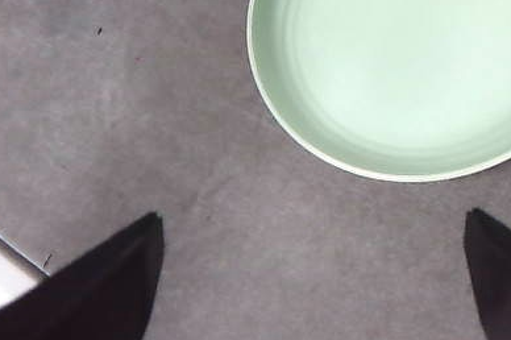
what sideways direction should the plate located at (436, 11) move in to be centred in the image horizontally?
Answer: left
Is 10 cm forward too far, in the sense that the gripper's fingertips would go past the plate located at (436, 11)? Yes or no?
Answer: no
